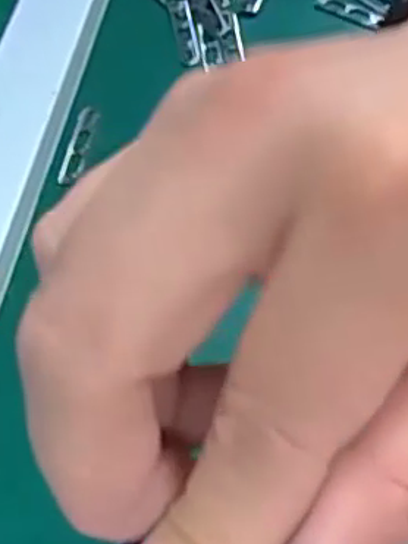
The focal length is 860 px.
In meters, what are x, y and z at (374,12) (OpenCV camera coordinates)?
(0.082, -0.124, 0.399)

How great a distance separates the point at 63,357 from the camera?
0.117 meters

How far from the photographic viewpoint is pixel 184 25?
0.409 meters

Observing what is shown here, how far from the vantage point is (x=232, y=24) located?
0.407 m

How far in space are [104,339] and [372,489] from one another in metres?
0.045

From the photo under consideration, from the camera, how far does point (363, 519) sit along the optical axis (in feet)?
0.414

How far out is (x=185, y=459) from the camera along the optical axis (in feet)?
0.459

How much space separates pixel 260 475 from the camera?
12.4 cm

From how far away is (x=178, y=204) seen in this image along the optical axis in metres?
0.118

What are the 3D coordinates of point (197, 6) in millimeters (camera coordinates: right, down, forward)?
(-3, -131, 416)

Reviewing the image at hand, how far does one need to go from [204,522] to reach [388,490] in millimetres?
27

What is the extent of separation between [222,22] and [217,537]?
0.322 m

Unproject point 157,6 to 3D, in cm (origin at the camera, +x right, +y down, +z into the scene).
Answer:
(-2.3, -13.3, 42.4)

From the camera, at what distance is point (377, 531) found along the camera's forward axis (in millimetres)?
126

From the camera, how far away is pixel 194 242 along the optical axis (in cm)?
11.9
